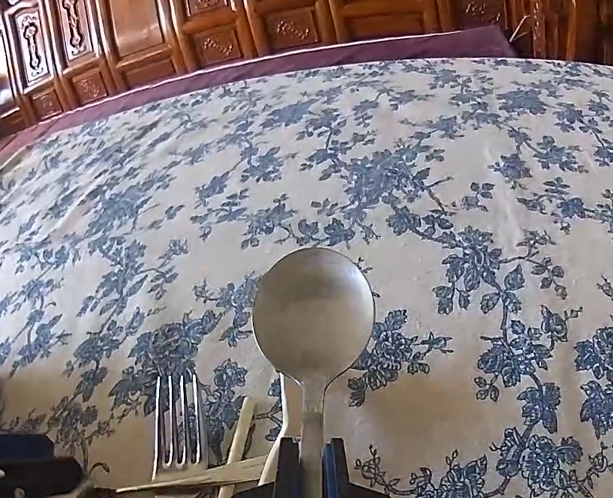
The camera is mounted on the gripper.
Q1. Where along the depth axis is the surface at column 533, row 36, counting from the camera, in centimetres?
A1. approximately 77.4 cm

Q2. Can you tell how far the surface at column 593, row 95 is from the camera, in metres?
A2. approximately 0.391 m

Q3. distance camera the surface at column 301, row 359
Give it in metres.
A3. approximately 0.150 m

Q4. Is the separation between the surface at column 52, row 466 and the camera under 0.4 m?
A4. yes

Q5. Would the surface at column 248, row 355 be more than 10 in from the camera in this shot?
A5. no

